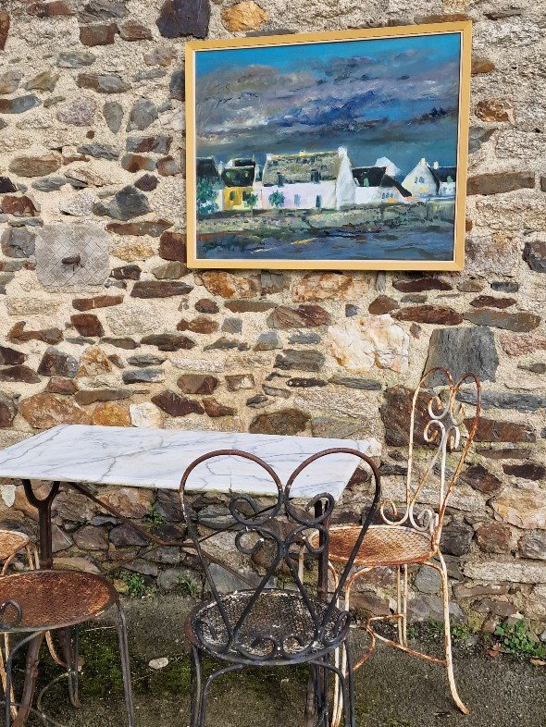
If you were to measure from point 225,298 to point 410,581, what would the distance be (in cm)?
119

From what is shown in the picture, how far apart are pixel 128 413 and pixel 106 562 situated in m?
0.60

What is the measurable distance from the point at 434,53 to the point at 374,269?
0.72 m

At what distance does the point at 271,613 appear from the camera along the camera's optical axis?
2.03m

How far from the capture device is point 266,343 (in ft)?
9.56

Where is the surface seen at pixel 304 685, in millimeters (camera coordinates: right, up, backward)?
(96, -993, -2551)

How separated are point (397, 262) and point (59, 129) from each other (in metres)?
1.34

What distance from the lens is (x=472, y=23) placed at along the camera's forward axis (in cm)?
255

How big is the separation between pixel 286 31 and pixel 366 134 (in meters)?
0.45

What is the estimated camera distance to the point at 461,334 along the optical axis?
2.74 m

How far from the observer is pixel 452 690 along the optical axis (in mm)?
2436

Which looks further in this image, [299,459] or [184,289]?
[184,289]

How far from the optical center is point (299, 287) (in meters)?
2.85

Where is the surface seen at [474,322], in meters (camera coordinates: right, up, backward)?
(0.67, 0.14, -2.72)

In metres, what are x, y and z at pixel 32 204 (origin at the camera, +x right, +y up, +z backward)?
(-0.91, 0.60, -3.00)

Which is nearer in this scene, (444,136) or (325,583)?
(325,583)

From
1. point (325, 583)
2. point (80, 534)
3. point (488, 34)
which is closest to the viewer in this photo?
point (325, 583)

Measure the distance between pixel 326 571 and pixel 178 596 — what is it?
120 cm

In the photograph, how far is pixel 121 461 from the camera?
7.28ft

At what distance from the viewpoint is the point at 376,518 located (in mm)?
2824

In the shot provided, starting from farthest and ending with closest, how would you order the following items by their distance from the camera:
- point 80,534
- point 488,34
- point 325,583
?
point 80,534 > point 488,34 > point 325,583

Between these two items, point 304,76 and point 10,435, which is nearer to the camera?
point 304,76

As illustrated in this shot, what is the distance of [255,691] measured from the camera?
2508mm
